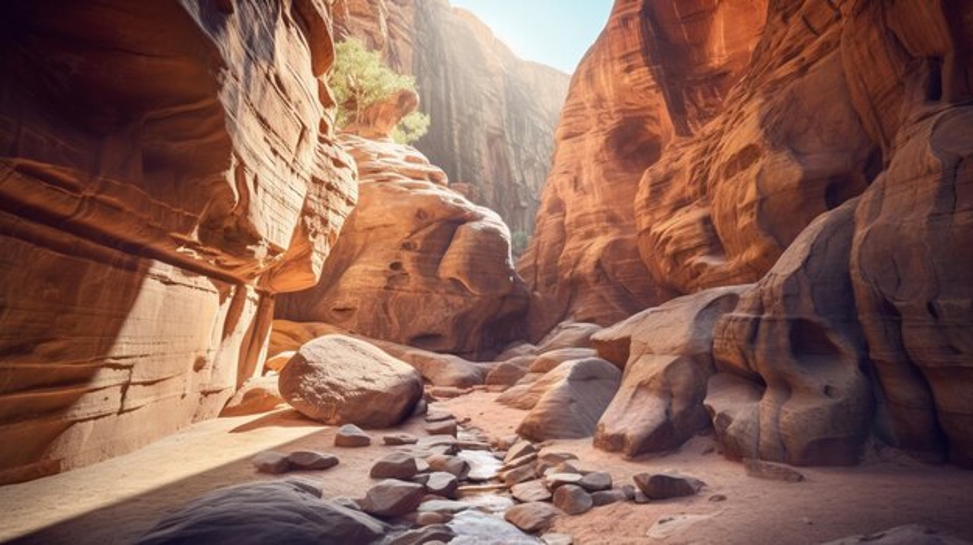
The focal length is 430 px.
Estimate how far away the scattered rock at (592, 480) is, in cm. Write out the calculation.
Edges: (577, 484), (612, 478)
Real span ≈ 35.4 cm
Span in pixels = √((612 - 577)² + (484 - 478)²) = 36 px
Distance = focal length · real span / span in pixels = 430 · 35.4 / 36 = 422.8 cm
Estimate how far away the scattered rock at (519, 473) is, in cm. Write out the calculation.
Edges: (502, 480), (536, 469)
Real span ≈ 41.8 cm
Span in pixels = √((536 - 502)² + (480 - 469)²) = 36 px
Distance = focal length · real span / span in pixels = 430 · 41.8 / 36 = 499.3 cm
